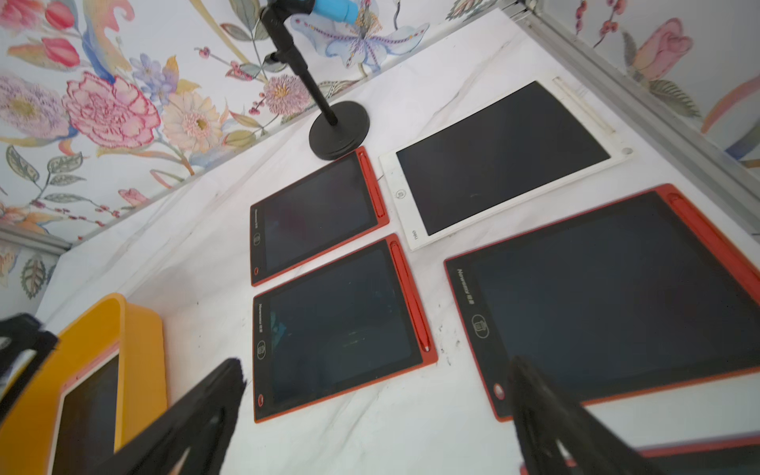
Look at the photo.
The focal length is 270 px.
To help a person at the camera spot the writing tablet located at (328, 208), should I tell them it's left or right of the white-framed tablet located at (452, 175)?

Left.

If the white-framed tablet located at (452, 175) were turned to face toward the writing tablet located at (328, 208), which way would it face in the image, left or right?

Left.

